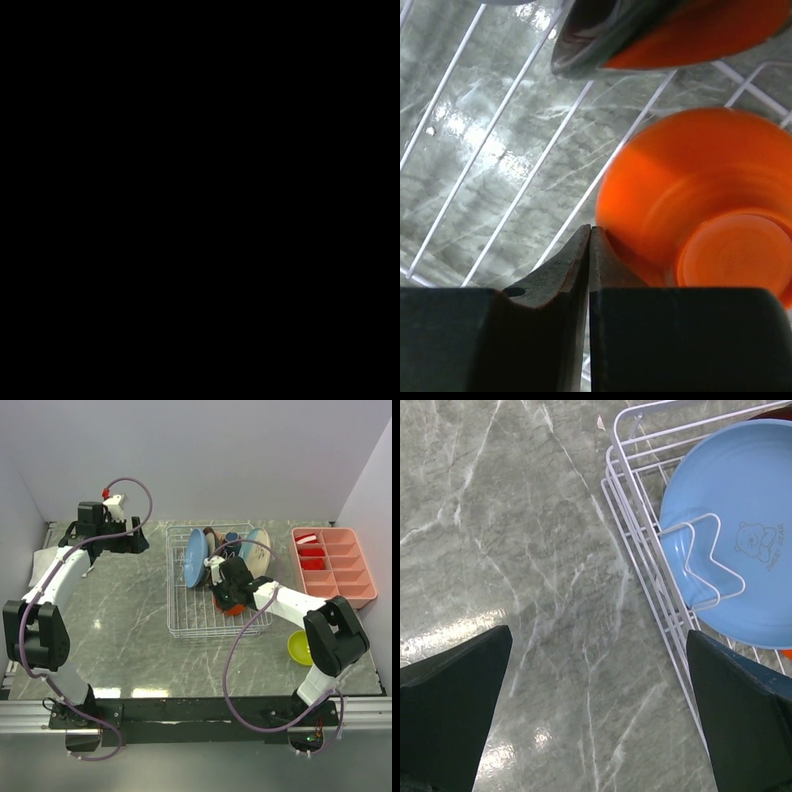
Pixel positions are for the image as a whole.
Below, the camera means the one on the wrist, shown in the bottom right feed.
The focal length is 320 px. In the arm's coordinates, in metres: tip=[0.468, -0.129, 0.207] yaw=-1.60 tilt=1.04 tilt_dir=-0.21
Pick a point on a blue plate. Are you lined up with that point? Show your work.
Blue plate: pixel (775, 539)
Spot straight below the gripper: (551, 638)
Offset right in the picture ~ 0.178 m
Offset up in the picture ~ 0.088 m
Picture right, in the arm's axes = (cos(yaw), sin(yaw)) = (cos(-1.60), sin(-1.60)) = (-0.029, -1.000)
Picture up, in the arm's axes = (-sin(yaw), cos(yaw)) = (1.000, -0.029)
Move = offset right * picture right + offset up * picture up = 0.178 * (-0.029, -1.000) + 0.088 * (1.000, -0.029) = (0.083, -0.181) m
Goal = tip + move = (0.468, -0.129) + (0.083, -0.181) = (0.551, -0.310) m
Length of the move = sqrt(0.083**2 + (-0.181)**2) = 0.199 m
Lined up (within 0.02 m)? 0.199 >= 0.02, so no
